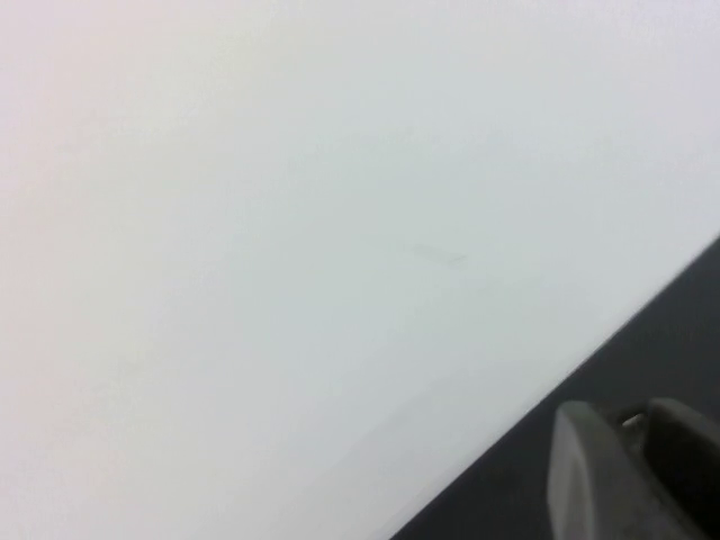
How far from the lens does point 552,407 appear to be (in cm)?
67.8

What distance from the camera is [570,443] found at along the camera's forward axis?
98 mm

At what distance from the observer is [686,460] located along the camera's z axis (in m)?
0.096

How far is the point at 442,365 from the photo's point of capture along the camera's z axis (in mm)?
651

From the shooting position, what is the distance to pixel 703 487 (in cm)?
9.2

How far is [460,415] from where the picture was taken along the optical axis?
0.681 metres

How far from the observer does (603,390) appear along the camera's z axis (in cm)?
65.6

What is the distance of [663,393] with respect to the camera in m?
0.629
